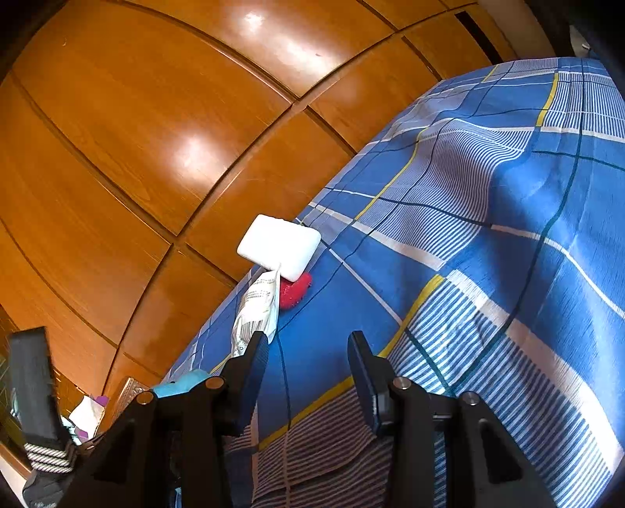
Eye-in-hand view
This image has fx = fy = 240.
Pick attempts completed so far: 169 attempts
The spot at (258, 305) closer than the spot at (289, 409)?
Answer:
Nope
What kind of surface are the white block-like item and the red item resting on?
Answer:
A blue checked cloth
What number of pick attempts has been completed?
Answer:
169 attempts
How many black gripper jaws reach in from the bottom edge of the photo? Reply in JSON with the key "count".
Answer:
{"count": 2}
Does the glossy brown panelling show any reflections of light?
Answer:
Yes, there are bright patches of reflected light on the panelling.
